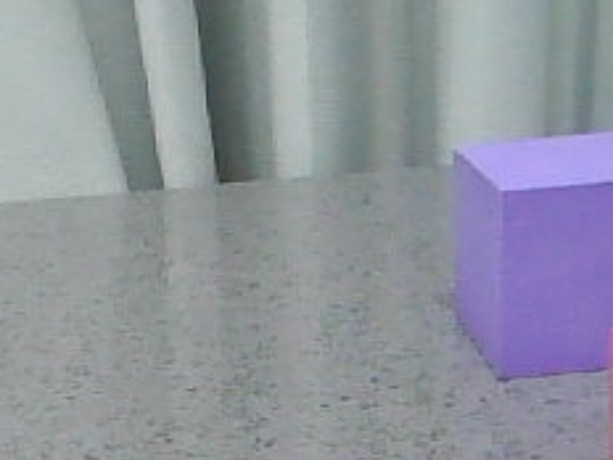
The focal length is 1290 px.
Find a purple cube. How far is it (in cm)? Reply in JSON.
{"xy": [579, 231], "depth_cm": 37.9}
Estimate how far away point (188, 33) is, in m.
0.616
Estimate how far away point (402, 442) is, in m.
0.361
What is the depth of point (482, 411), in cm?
37.7
